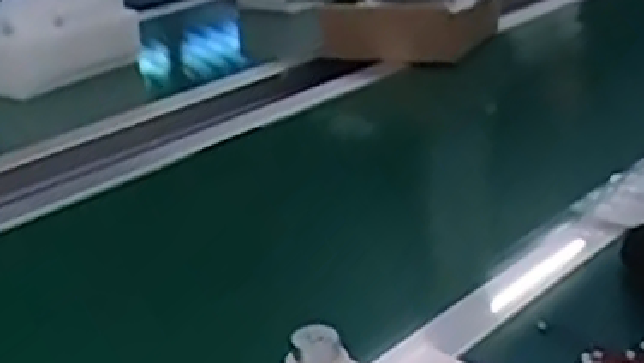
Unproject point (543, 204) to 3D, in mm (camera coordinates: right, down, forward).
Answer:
(300, 31, 1371)

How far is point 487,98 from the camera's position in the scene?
1.329 m

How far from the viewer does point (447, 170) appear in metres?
1.379

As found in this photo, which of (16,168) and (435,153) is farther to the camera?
(435,153)

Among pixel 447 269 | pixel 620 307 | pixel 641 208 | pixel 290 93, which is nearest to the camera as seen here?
pixel 620 307

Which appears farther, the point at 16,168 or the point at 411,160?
the point at 411,160

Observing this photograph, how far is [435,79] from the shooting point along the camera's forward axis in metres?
1.312

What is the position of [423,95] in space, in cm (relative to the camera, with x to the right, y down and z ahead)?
(13.4, -11.3, 133.0)

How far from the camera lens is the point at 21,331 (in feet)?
3.067

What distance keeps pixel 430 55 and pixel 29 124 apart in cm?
54.1

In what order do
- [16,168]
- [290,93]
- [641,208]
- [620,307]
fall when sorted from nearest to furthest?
[620,307], [641,208], [16,168], [290,93]

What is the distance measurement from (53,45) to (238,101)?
0.260 metres

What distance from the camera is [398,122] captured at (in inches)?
53.68

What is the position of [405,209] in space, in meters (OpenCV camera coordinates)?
(0.116, 0.039, 1.419)

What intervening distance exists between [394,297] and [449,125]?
0.908ft

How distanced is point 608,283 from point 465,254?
720 millimetres

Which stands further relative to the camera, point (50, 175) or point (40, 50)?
point (40, 50)

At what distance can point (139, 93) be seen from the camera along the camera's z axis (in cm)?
137.7

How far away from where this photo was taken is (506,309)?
5.030 feet

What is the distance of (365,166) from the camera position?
55.73 inches

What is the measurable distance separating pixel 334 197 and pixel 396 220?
93 millimetres

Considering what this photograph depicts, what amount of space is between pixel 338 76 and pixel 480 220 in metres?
0.288

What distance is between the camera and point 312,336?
500mm
